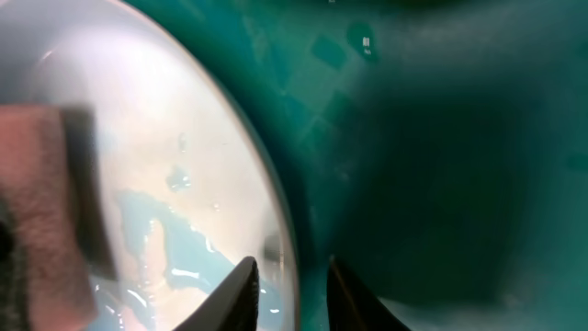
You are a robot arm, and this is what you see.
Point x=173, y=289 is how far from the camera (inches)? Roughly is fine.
5 inches
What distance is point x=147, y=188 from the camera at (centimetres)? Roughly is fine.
12 centimetres
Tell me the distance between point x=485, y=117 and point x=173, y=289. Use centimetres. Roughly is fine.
13 centimetres
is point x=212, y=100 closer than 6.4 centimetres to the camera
no
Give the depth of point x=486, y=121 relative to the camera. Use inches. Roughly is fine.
3 inches
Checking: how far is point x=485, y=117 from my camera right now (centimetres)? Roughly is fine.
7 centimetres
